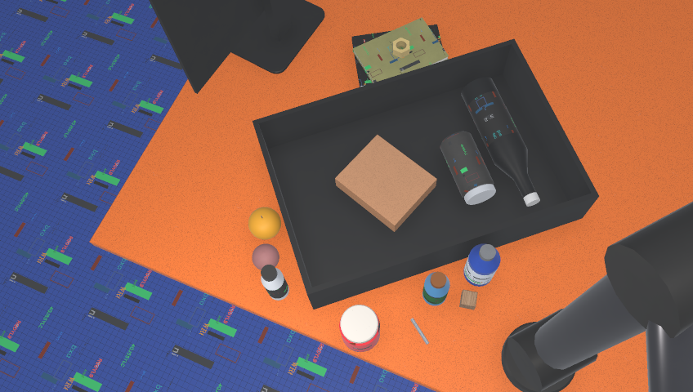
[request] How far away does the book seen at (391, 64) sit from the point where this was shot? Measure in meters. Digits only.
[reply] 1.52
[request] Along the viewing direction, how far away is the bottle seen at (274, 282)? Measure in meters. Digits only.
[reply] 1.25
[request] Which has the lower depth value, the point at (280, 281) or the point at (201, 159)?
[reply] point at (280, 281)
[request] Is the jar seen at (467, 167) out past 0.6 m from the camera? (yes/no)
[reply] Yes
